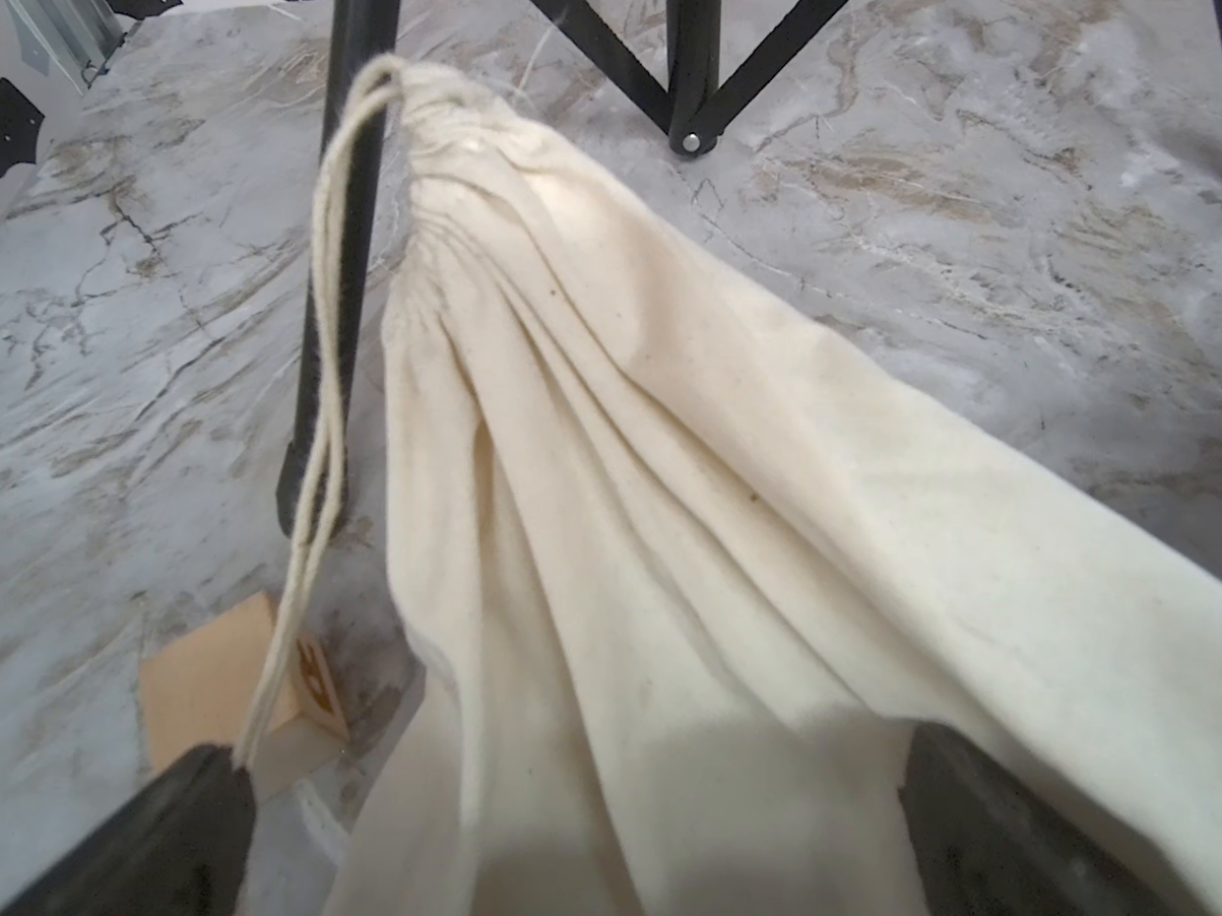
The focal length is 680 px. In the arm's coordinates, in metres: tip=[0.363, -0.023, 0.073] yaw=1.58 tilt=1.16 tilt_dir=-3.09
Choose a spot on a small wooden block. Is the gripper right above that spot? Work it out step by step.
Small wooden block: pixel (199, 679)
Going straight down, the gripper lands at: (608, 844)
Offset right in the picture: about -0.086 m
Offset up in the picture: about 0.026 m
Picture right, in the arm's axes = (cos(yaw), sin(yaw)) = (cos(1.58), sin(1.58)) = (-0.009, 1.000)
Picture up, in the arm's axes = (-sin(yaw), cos(yaw)) = (-1.000, -0.009)
Move = offset right * picture right + offset up * picture up = -0.086 * (-0.009, 1.000) + 0.026 * (-1.000, -0.009) = (-0.025, -0.086) m
New position = tip + move = (0.363, -0.023) + (-0.025, -0.086) = (0.338, -0.109) m
Length of the move = sqrt((-0.025)^2 + (-0.086)^2) = 0.090 m
Lined up (within 0.02 m)? 0.090 >= 0.02, so no
